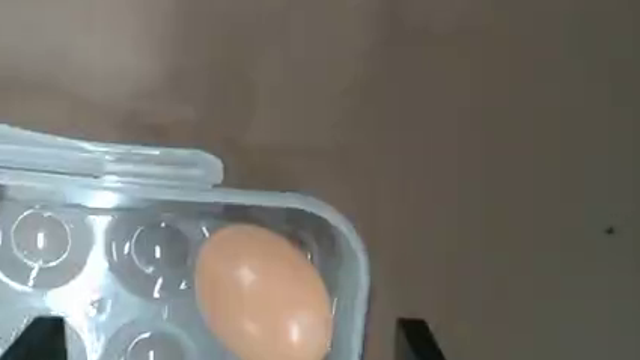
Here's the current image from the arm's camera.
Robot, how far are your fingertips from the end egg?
About 1.5 inches
